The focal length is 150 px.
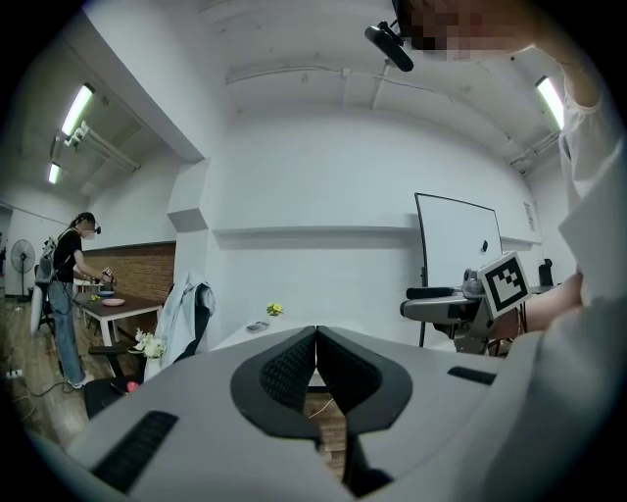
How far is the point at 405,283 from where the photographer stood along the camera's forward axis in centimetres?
118.5

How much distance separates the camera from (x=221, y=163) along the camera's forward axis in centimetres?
120.7

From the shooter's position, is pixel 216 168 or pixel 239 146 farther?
pixel 239 146

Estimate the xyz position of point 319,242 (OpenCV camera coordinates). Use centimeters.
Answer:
(5.5, -6.5, 126.1)

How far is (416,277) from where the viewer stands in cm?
118.8

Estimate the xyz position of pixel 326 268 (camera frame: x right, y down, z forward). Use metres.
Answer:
(0.112, 0.150, 1.227)

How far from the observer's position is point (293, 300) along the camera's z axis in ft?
3.91

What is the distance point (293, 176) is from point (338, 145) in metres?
0.57

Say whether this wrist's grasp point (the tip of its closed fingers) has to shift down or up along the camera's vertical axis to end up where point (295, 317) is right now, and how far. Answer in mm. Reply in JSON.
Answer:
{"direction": "down", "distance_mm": 508}

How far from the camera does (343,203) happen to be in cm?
114.7

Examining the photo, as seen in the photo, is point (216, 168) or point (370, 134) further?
point (370, 134)

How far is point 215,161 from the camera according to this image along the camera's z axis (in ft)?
3.60

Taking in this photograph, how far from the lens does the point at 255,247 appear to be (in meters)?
1.27

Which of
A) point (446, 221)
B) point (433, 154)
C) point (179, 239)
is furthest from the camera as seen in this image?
point (433, 154)

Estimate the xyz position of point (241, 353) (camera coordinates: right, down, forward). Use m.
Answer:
(-0.038, 0.055, 0.064)

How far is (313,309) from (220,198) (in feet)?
4.21

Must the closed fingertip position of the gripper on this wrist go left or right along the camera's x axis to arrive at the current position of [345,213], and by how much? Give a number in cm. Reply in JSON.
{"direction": "right", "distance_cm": 24.4}

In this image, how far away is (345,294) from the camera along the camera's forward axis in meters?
1.19

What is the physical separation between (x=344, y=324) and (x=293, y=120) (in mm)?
2068

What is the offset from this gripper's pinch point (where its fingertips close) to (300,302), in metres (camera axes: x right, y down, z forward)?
(-0.117, 0.382, 1.078)

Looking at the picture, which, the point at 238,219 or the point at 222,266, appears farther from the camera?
the point at 222,266

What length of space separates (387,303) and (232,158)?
2.02 meters

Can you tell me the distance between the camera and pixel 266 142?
1271 millimetres

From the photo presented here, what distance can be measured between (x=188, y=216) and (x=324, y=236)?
119.0 centimetres

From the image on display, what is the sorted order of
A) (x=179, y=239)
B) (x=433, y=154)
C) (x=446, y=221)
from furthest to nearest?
(x=433, y=154) → (x=179, y=239) → (x=446, y=221)

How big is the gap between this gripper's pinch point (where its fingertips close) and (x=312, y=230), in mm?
1159

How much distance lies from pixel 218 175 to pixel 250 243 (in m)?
0.74
